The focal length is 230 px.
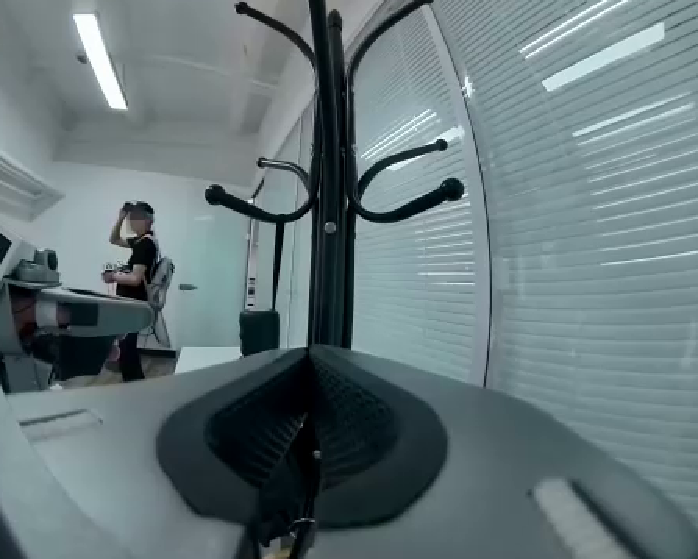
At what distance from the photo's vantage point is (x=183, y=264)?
10.246 feet

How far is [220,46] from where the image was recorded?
1.671 m

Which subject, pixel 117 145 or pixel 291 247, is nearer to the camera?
pixel 291 247

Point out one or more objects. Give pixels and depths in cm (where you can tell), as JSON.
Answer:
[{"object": "person", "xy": [136, 261]}, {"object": "rack", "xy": [319, 152], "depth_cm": 28.3}]

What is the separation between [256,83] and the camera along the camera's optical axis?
7.444 ft

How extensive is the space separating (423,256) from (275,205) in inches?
76.41

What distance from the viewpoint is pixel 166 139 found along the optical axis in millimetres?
2842

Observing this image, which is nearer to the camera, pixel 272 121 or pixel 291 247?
pixel 291 247

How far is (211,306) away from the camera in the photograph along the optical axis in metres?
3.348

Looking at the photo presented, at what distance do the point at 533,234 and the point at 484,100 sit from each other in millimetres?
392

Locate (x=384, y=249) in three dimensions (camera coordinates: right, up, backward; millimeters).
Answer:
(141, 116, -913)

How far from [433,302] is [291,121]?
215.8 cm

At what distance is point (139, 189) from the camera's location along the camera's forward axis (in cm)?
270.8

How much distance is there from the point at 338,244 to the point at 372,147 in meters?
0.859

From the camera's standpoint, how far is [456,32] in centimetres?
50.5

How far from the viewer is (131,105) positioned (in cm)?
215.4

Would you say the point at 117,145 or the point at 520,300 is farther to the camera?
the point at 117,145

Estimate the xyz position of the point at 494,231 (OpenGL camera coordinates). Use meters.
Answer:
(0.370, 0.108, -0.554)
